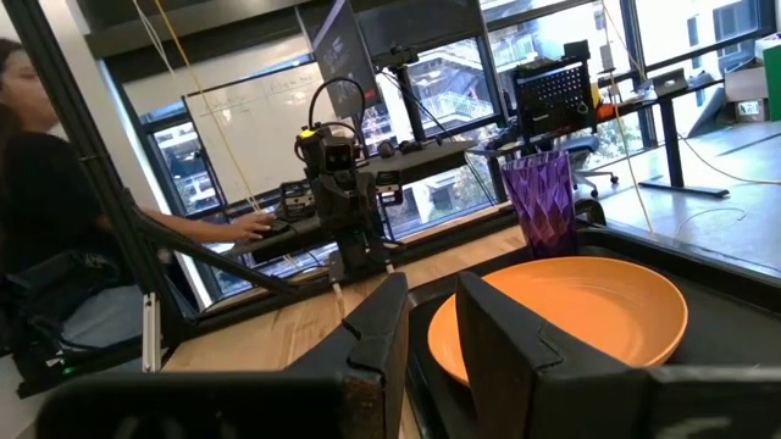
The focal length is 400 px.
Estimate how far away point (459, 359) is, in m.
0.404
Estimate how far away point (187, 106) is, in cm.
307.7
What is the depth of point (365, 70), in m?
1.143
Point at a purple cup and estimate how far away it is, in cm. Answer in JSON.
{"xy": [538, 177], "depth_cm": 52.1}
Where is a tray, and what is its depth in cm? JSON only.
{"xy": [730, 293], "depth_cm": 39.6}
